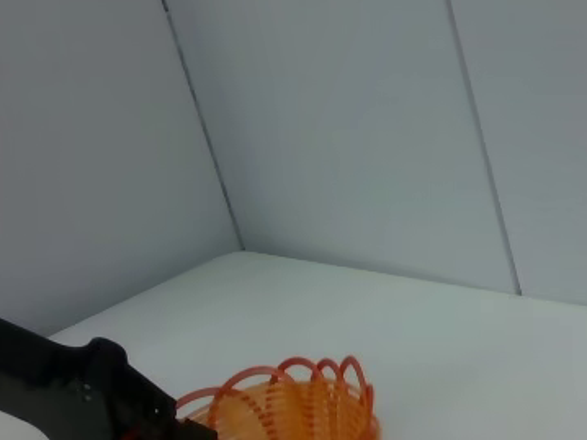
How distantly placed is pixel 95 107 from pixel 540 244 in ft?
1.478

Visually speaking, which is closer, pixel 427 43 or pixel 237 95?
pixel 427 43

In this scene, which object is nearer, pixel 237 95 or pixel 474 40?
pixel 474 40

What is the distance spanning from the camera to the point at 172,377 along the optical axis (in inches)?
28.00

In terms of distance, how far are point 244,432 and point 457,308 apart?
240 mm

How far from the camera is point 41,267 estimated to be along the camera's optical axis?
0.898 meters

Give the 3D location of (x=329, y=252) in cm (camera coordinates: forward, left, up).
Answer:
(84.9, -3.1, -2.8)

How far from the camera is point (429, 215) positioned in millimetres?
709

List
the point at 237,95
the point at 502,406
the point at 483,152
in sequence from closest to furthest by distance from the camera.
the point at 502,406, the point at 483,152, the point at 237,95

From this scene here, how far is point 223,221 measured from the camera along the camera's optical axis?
975 mm

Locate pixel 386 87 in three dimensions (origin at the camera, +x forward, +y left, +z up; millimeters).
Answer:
(691, -65, 93)

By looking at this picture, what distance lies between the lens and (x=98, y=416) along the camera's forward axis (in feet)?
1.430

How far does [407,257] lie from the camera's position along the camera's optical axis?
0.755m

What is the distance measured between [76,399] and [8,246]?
0.482 m

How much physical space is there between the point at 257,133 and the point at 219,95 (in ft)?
0.194

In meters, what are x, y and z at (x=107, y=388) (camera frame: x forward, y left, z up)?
(0.431, 0.080, -0.073)

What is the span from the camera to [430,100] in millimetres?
655

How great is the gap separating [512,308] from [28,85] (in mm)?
471

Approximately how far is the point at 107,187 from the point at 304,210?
0.193 metres

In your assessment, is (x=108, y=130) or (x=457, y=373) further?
(x=108, y=130)

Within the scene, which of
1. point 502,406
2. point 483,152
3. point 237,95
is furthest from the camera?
point 237,95

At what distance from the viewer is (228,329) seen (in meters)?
0.771

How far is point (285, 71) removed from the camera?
794 millimetres
